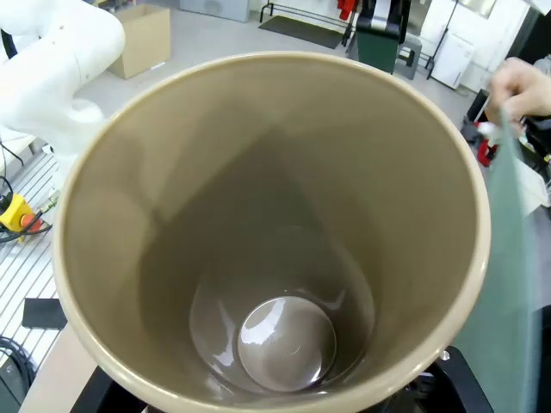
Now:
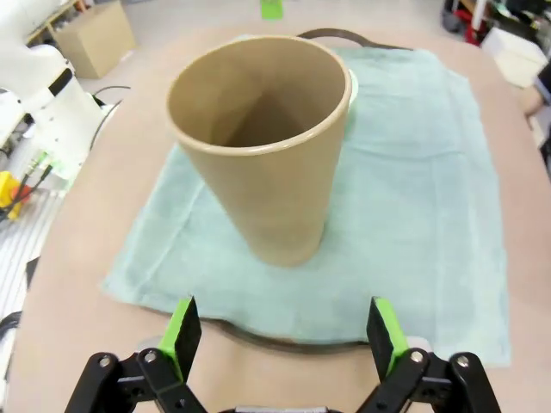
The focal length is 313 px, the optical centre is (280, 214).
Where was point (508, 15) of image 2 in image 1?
[525, 142]
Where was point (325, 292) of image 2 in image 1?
out of view
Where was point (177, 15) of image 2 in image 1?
[218, 41]
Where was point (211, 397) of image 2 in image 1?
out of view
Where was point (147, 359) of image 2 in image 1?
on the gripper
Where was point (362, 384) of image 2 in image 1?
out of view
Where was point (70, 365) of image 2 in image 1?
out of view
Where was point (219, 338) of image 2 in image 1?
out of view
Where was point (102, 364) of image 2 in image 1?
on the gripper
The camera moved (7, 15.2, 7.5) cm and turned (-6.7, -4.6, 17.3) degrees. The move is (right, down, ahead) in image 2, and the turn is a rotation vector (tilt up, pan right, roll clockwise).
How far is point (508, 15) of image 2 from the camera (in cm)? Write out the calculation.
In image 1: (525, 142)
Lens distortion: too large to triangulate
Depth ≈ 143.1 cm
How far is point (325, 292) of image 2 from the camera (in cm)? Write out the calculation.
In image 1: out of view, so can't triangulate
Depth ≈ 24.5 cm
